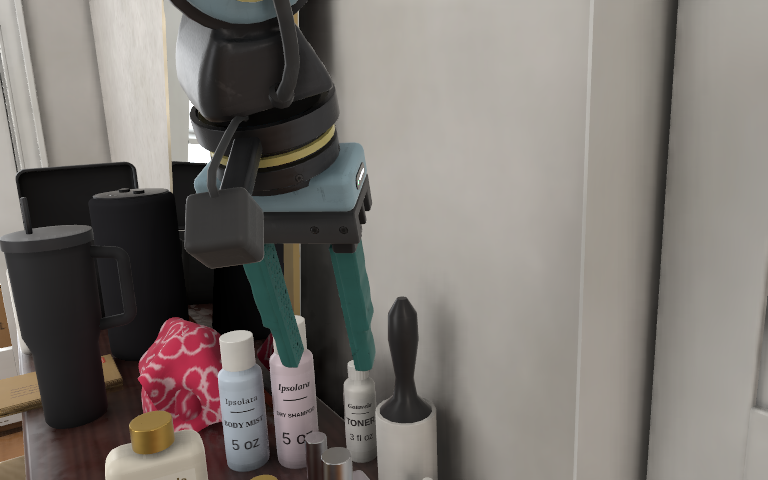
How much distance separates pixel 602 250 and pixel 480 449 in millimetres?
239

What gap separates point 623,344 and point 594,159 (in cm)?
15.5

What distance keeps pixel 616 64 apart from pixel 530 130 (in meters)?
0.07

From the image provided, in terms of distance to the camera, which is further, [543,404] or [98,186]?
[98,186]

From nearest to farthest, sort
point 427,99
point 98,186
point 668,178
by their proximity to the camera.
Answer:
point 668,178, point 427,99, point 98,186

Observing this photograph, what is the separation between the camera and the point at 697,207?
0.41 meters

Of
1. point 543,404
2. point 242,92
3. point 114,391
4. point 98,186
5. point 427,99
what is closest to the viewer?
point 242,92

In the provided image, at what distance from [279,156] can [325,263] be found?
0.52m

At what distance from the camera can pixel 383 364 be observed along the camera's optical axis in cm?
68.0

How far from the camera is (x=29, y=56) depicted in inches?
80.31

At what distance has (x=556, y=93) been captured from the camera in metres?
0.41

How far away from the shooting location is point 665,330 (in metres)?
0.45

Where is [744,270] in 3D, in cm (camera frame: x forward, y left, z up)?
(39.4, -24.7, -2.1)

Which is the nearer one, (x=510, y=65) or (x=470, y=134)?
(x=510, y=65)

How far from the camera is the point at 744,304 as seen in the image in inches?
15.66

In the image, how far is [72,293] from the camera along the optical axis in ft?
2.35

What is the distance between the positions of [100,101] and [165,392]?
184.2 cm

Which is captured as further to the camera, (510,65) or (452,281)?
(452,281)

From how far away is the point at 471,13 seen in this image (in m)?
0.47

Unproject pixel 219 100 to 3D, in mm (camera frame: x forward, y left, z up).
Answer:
(232, 66, 56)

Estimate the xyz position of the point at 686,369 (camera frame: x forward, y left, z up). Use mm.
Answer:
(441, -232, -99)

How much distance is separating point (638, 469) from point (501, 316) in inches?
7.00

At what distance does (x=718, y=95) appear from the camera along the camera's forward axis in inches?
15.41
